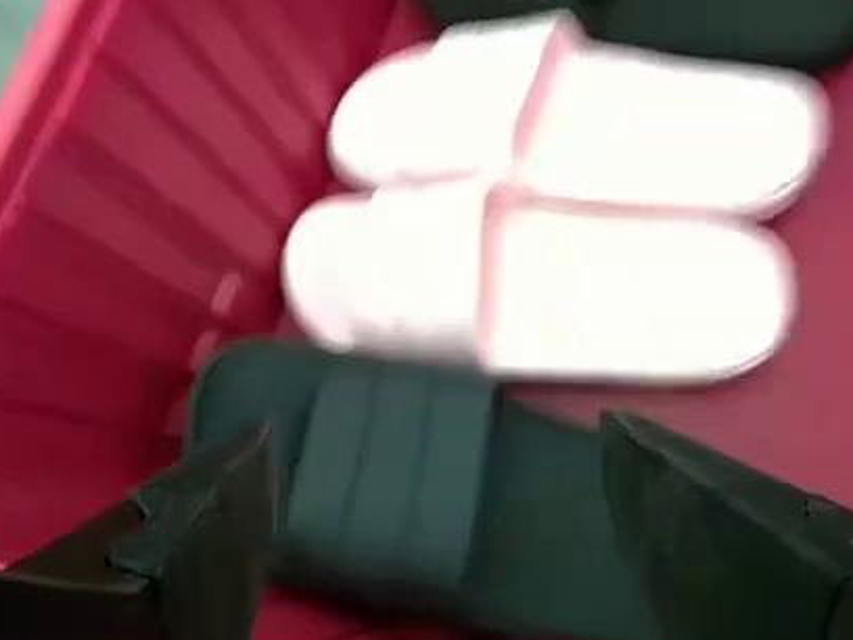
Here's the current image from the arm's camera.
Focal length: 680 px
lens-to-bin at 90,277 distance (inches): 11
the strap at 387,477 width estimate (inches): 3
dist the textured pink slide at 615,122 to the bin at 90,277 (inches): 10
the textured pink slide at 615,122 span (inches): 10
camera range to the black slide at 444,517 (inches): 10
farther item, the textured pink slide at 615,122 vs the strap at 387,477: textured pink slide
